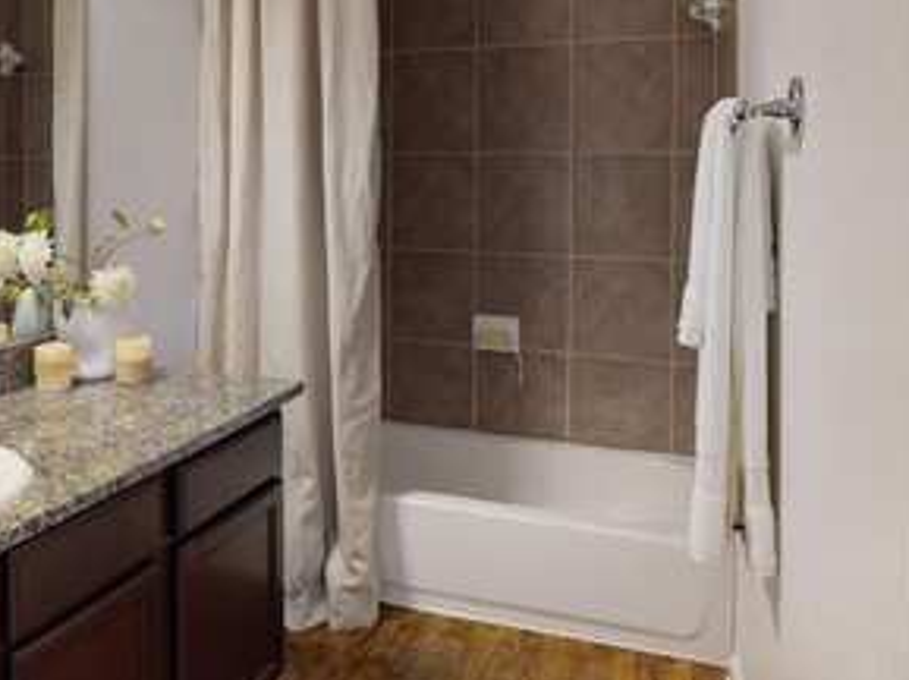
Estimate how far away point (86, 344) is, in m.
2.34
